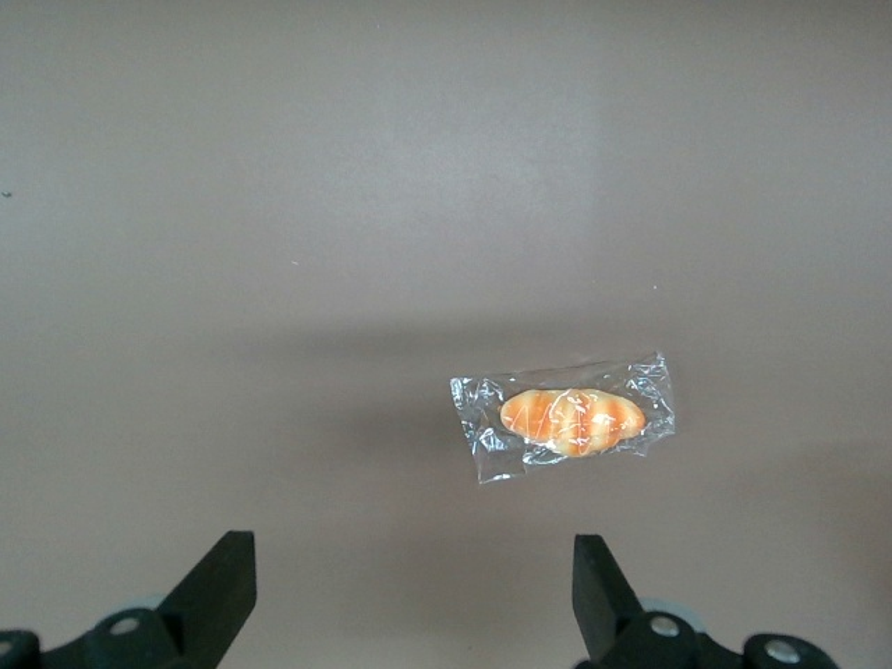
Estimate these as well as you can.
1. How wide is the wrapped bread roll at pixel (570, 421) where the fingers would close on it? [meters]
0.061 m, roughly.
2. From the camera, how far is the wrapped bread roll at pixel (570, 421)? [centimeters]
Estimated at 48.2 cm.
